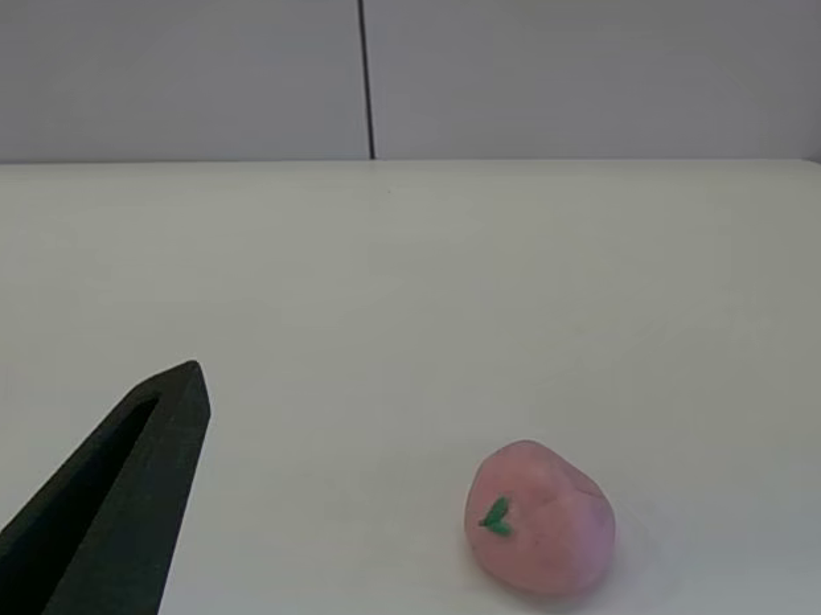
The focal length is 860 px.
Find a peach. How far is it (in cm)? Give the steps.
Location: (538, 517)
Opposite edges: (472, 483), (609, 570)
Apparent size = √((609 − 472)² + (570 − 483)²) = 162 px
Actual size ≈ 6.5 cm
Distance = focal length × actual size ÷ apparent size = 860 × 6.5 ÷ 162 = 34.5 cm
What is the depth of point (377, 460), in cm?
42.5
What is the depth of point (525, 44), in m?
0.649
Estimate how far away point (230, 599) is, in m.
0.359
